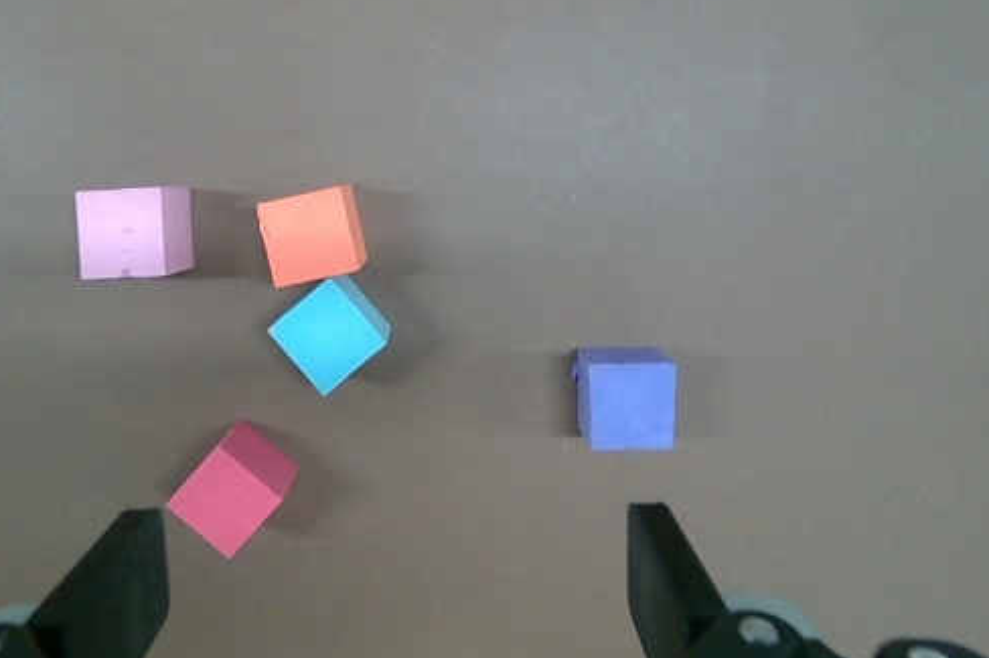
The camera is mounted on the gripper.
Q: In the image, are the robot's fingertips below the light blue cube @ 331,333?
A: Yes.
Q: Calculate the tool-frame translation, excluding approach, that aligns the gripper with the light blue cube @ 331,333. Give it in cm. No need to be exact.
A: In the tool frame, pointing the fingers straight at the light blue cube @ 331,333 calls for a shift of 7 centimeters left and 6 centimeters down.
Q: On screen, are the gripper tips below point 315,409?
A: Yes.
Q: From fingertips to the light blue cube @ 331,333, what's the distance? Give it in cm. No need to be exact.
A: The fingertips are 39 centimeters from the light blue cube @ 331,333.
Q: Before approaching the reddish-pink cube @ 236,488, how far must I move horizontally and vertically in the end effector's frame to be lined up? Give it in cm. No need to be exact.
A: To line the gripper up with the reddish-pink cube @ 236,488 in its own frame, it should move 14 centimeters left and 17 centimeters down.
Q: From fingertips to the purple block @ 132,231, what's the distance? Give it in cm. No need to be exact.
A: The fingertips are 43 centimeters from the purple block @ 132,231.
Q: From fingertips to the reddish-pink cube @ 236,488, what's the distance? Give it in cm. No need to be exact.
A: The fingertips are 43 centimeters from the reddish-pink cube @ 236,488.
